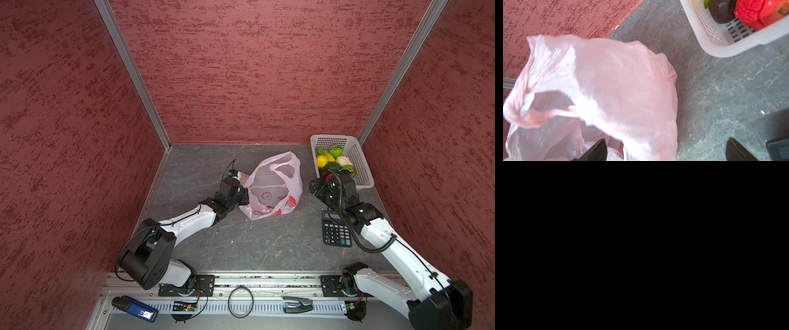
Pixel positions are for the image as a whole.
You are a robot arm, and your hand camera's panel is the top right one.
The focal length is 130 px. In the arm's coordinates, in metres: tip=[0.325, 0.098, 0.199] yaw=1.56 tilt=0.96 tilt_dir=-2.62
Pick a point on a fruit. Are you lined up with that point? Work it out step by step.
Fruit: pixel (763, 2)
Spot straight below the gripper: (724, 128)
Offset right in the picture ≈ 0.091 m
Offset up in the picture ≈ 0.163 m
Picture right, in the arm's axes = (cos(yaw), sin(yaw)) = (cos(1.56), sin(1.56)) = (0.011, 1.000)
Picture up, in the arm's axes = (-sin(yaw), cos(yaw)) = (-1.000, 0.011)
Move = offset right × picture right + offset up × picture up = 0.091 × (0.011, 1.000) + 0.163 × (-1.000, 0.011) = (-0.162, 0.093) m
Target = tip + move = (0.325, 0.098) + (-0.162, 0.093) = (0.163, 0.191) m
Length of the move = √((-0.162)² + 0.093²) = 0.187 m
Lined up (within 0.02 m)? 0.187 ≥ 0.02, so no
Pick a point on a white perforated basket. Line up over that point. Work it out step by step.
White perforated basket: pixel (743, 44)
Spot straight below the gripper: (724, 128)
Offset right in the picture ≈ 0.057 m
Offset up in the picture ≈ 0.096 m
Picture right, in the arm's axes = (cos(yaw), sin(yaw)) = (cos(1.56), sin(1.56)) = (0.011, 1.000)
Picture up, in the arm's axes = (-sin(yaw), cos(yaw)) = (-1.000, 0.011)
Move = offset right × picture right + offset up × picture up = 0.057 × (0.011, 1.000) + 0.096 × (-1.000, 0.011) = (-0.095, 0.058) m
Target = tip + move = (0.325, 0.098) + (-0.095, 0.058) = (0.230, 0.156) m
Length of the move = √((-0.095)² + 0.058²) = 0.111 m
Already lined up (within 0.02 m)? 0.111 ≥ 0.02, so no
